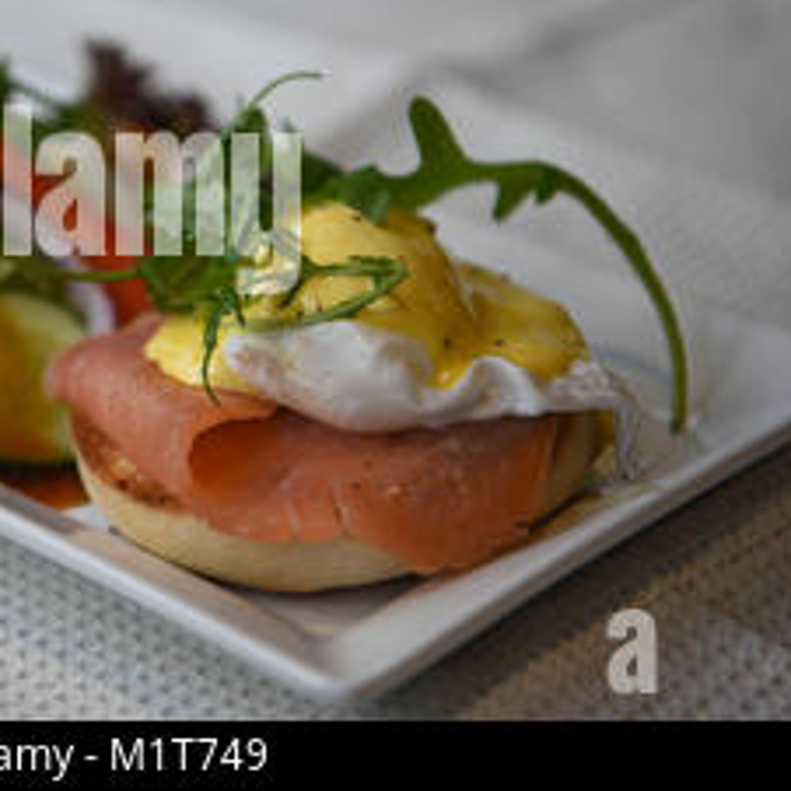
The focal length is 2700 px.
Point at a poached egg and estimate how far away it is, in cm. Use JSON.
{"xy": [400, 341], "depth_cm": 43.0}
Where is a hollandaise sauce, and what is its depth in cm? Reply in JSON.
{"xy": [411, 309], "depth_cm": 43.7}
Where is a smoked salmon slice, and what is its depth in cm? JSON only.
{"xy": [309, 463], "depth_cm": 43.7}
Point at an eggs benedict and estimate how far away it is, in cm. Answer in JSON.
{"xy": [355, 393], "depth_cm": 43.0}
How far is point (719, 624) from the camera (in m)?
0.44
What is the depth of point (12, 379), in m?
0.50
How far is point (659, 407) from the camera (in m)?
0.47
